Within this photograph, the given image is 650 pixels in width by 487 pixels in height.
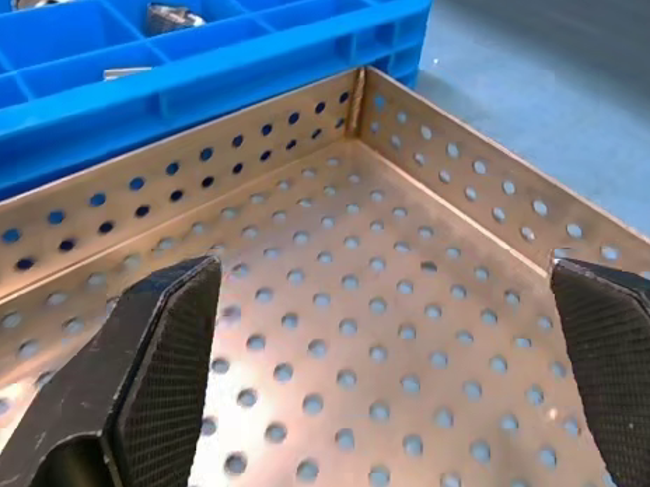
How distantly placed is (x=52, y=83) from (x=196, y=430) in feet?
0.654

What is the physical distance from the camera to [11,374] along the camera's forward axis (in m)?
0.177

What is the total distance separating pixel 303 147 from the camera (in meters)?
0.260

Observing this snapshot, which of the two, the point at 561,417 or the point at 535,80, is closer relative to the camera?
the point at 561,417

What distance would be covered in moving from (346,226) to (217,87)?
7.8 centimetres

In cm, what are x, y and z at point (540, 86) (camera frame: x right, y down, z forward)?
(13.0, -9.5, 33.0)

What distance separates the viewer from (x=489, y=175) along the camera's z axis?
0.229 meters

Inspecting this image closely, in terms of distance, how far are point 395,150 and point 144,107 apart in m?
0.119

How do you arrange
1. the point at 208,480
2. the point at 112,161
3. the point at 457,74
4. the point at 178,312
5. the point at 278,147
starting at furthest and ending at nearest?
the point at 457,74 > the point at 278,147 > the point at 112,161 > the point at 208,480 > the point at 178,312

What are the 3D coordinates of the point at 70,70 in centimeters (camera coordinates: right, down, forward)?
(-10.9, -7.4, 23.3)

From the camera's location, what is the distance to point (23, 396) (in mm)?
173

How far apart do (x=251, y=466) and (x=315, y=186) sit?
129 millimetres

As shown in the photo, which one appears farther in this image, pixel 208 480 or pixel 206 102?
pixel 206 102

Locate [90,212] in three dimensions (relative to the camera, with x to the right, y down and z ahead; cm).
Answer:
(-8.4, -1.1, 19.7)

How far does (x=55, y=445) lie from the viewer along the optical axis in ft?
0.186

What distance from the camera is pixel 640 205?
0.262m

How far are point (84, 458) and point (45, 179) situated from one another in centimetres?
15.3

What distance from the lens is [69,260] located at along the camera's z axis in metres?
0.204

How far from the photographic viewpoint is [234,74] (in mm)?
213

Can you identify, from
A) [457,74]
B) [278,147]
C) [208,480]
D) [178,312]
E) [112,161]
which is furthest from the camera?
[457,74]

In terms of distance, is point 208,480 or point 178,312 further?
point 208,480

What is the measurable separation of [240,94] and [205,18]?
114 mm

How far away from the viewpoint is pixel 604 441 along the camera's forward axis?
0.269 feet
